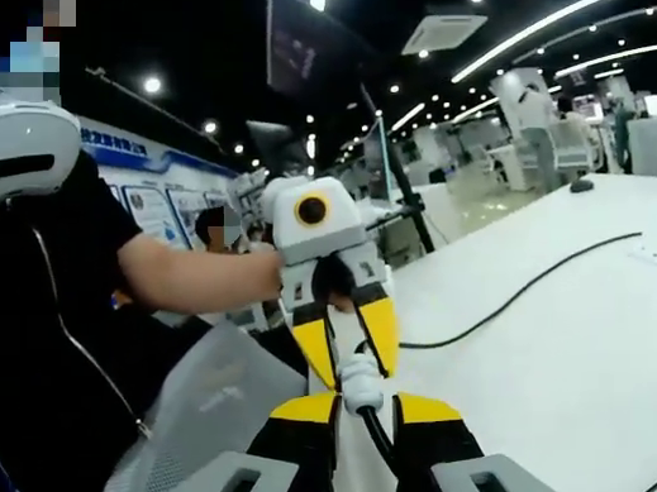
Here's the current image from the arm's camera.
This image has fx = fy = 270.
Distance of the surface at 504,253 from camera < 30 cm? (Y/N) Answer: N
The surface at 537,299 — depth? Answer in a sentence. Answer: The z-distance from the camera to the surface at 537,299 is 30.3 cm.
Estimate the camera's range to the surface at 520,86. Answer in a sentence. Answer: As far as I can tell, the surface at 520,86 is 346.7 cm from the camera.
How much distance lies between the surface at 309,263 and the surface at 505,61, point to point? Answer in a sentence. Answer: The vector from the surface at 309,263 to the surface at 505,61 has a length of 595.5 cm.
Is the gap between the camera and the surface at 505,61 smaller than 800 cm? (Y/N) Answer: Y
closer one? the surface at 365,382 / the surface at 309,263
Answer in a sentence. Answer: Between the surface at 365,382 and the surface at 309,263, the one that comes first in depth is the surface at 365,382.
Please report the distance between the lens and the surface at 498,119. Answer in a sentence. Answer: The distance between the lens and the surface at 498,119 is 420.7 cm.
